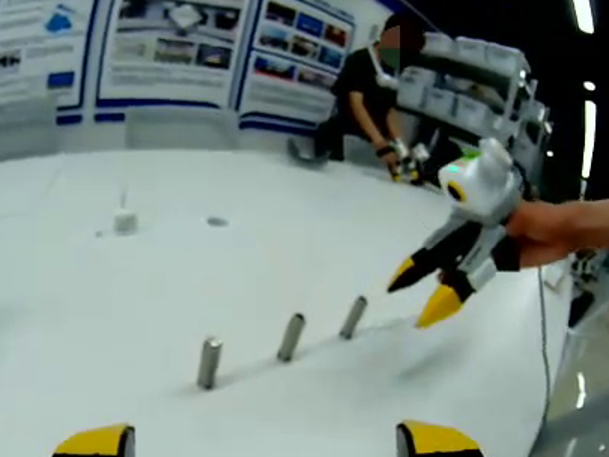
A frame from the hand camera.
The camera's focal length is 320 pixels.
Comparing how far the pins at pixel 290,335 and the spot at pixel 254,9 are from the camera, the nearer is the pins at pixel 290,335.
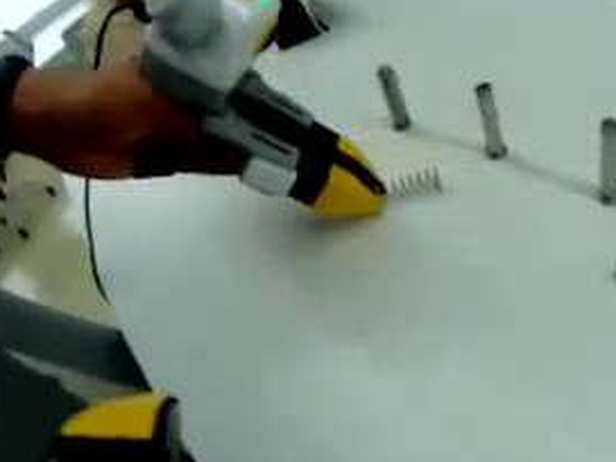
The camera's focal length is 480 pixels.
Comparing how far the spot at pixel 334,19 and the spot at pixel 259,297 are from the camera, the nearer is the spot at pixel 259,297.
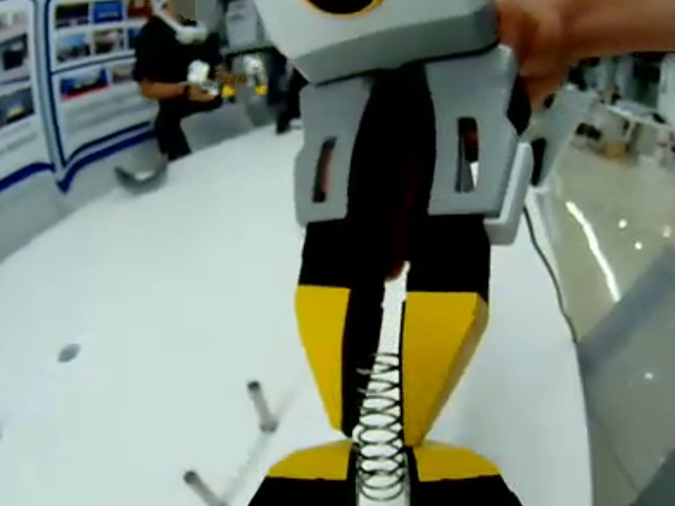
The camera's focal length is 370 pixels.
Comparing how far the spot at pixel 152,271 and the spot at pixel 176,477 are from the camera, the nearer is the spot at pixel 176,477.
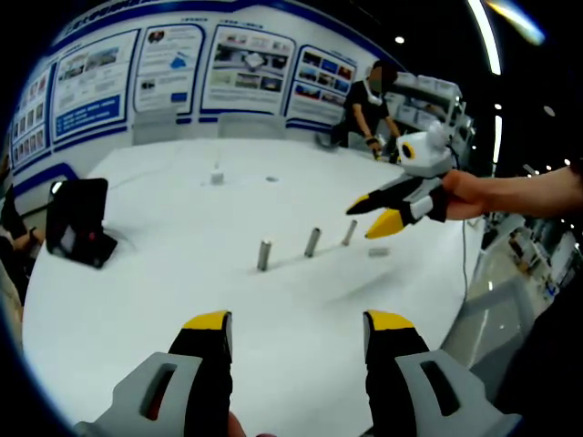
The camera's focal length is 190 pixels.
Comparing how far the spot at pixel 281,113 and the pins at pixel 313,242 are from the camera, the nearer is the pins at pixel 313,242.
